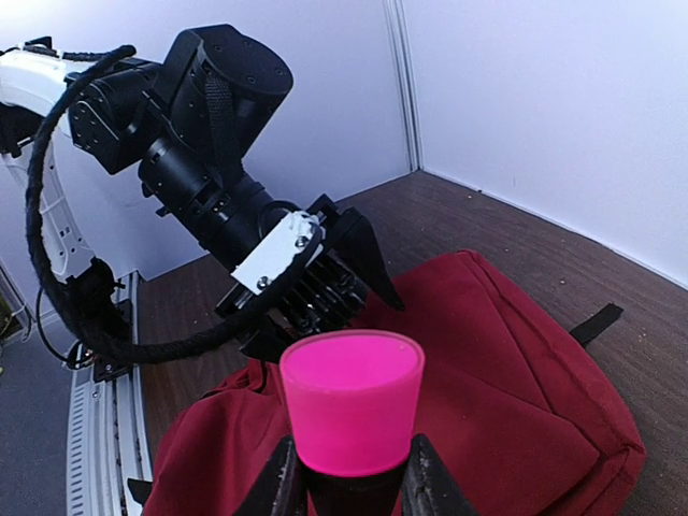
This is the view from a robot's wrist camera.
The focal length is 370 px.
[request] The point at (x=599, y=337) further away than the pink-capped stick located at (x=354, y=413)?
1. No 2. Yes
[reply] 2.
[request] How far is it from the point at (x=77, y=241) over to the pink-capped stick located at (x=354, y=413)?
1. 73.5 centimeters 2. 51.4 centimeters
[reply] 2.
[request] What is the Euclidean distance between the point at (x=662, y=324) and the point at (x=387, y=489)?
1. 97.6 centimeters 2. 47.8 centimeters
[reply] 2.
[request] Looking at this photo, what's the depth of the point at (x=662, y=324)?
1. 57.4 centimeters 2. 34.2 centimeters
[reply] 2.
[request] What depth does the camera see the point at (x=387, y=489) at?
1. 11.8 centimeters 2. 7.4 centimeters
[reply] 2.
